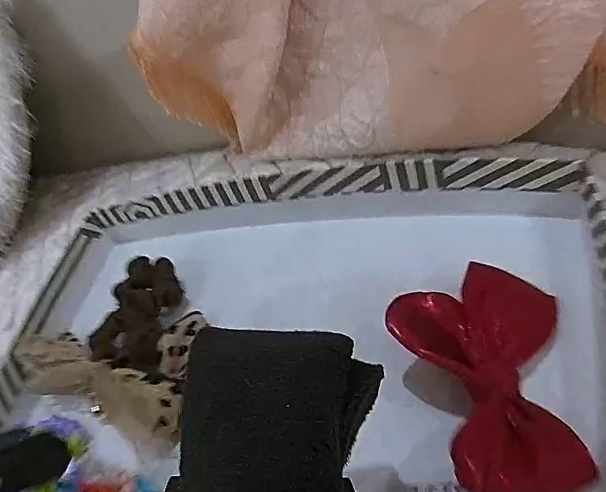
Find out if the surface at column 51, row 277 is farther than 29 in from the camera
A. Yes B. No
B
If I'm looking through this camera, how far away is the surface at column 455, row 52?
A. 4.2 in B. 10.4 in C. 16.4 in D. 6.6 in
B
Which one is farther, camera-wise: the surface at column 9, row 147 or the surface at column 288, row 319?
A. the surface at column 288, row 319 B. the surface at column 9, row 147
B
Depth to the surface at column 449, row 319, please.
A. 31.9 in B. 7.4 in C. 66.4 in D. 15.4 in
B
